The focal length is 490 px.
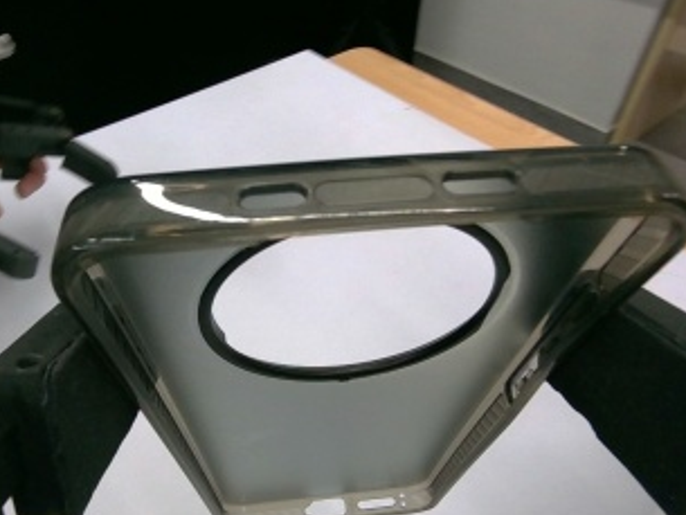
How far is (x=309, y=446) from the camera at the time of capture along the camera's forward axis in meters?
0.112

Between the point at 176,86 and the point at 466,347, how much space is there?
1.254 meters

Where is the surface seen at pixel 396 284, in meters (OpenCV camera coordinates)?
(0.040, 0.020, 0.372)

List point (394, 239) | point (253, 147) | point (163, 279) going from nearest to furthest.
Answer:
point (163, 279), point (394, 239), point (253, 147)

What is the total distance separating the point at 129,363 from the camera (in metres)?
0.070

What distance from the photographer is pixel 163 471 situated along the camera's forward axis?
0.899 ft

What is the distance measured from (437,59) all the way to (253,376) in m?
1.925

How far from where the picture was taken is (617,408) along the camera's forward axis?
81mm

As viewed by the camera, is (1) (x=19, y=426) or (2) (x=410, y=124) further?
(2) (x=410, y=124)

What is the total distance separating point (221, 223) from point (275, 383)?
0.041 m

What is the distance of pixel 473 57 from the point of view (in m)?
1.701

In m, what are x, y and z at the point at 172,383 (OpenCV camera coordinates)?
(-0.028, 0.021, 0.079)

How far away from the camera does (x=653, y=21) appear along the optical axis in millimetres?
1266

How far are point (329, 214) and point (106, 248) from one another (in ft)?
0.081

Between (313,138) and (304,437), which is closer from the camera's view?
(304,437)

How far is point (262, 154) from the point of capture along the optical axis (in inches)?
19.38

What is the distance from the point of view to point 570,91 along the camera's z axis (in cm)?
151.7
